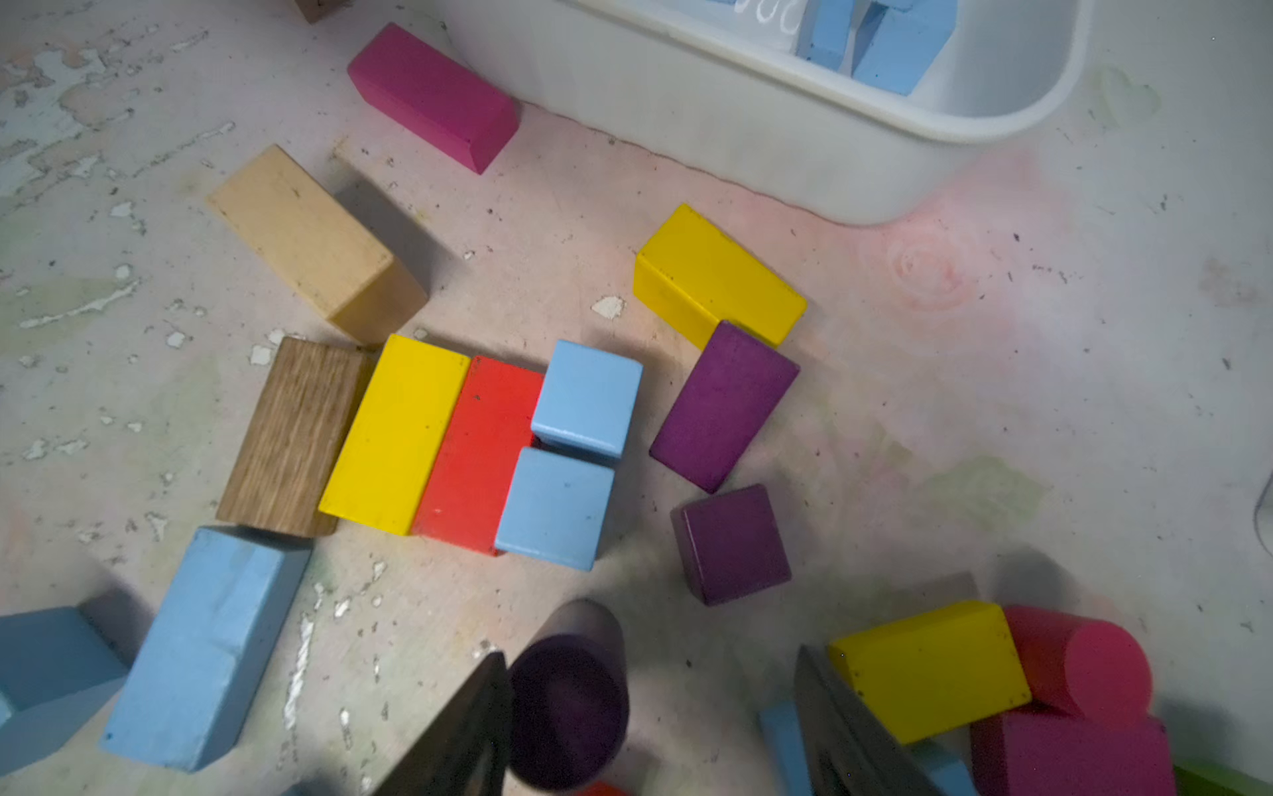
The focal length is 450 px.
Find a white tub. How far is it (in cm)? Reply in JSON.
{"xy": [634, 67], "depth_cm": 15.4}
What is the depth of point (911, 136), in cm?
14.3
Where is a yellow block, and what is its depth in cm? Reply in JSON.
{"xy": [700, 280], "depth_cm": 15.8}
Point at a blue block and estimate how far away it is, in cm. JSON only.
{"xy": [174, 725], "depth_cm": 12.8}
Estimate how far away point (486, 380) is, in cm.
15.6
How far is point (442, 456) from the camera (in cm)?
15.0
